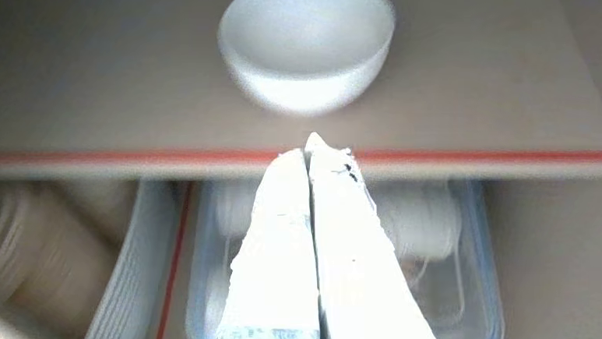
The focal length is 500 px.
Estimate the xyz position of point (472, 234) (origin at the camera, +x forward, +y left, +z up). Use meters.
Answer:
(0.544, -0.181, -0.070)

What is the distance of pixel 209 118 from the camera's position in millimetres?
398

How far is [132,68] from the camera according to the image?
0.430 m

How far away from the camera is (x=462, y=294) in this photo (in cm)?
50.0

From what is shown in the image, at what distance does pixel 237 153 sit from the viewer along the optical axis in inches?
14.92

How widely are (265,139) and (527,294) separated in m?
0.286

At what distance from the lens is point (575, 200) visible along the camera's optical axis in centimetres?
38.7

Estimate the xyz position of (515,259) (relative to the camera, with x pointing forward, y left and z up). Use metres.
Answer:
(0.494, -0.206, -0.088)

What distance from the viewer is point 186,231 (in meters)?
0.779

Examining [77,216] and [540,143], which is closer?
[540,143]

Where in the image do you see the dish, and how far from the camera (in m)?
(308,39), 0.409 m

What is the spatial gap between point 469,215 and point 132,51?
15.21 inches

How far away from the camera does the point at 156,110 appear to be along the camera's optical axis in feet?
1.330

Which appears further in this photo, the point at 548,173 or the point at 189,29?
the point at 189,29

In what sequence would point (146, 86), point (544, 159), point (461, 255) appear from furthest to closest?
point (461, 255)
point (146, 86)
point (544, 159)

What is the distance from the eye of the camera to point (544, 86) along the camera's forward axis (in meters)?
0.394

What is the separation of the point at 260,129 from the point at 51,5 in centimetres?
26.1

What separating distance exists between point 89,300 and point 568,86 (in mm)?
509
